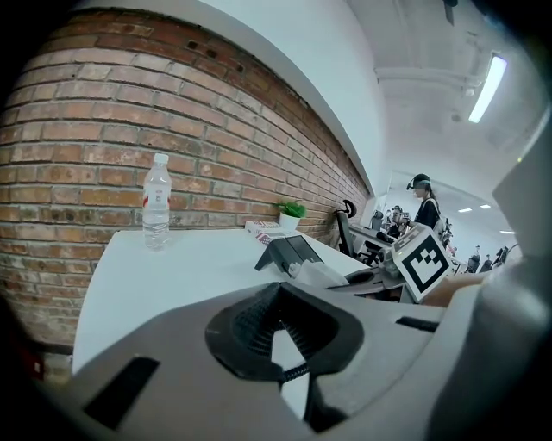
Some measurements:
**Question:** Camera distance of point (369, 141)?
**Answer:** 104.6 centimeters

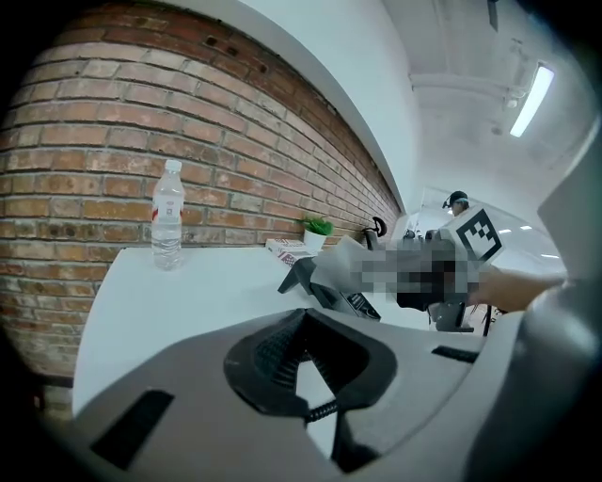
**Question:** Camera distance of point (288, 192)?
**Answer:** 56.1 centimeters

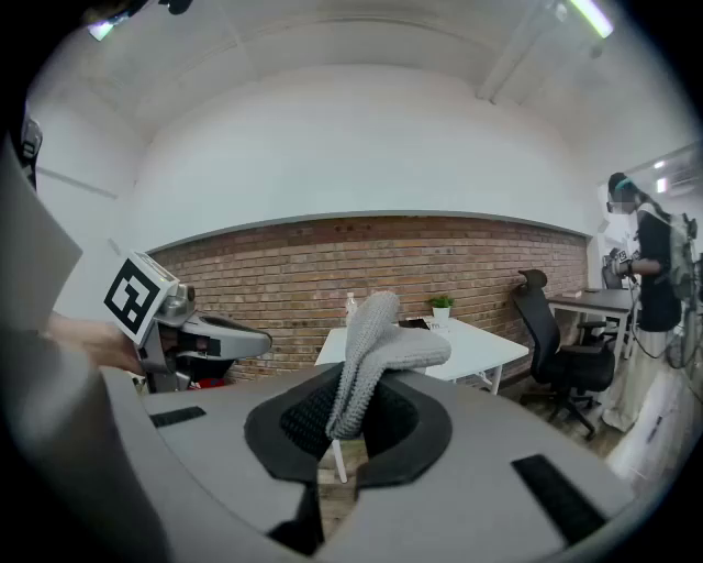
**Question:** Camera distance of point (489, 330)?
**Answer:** 102.1 centimeters

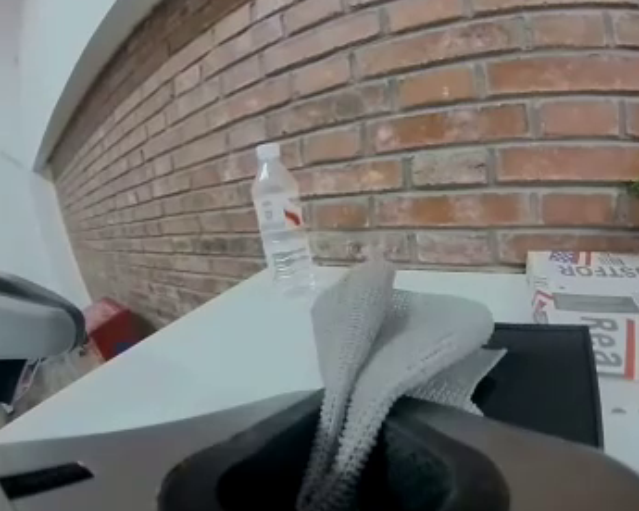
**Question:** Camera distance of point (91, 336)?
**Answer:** 96.2 centimeters

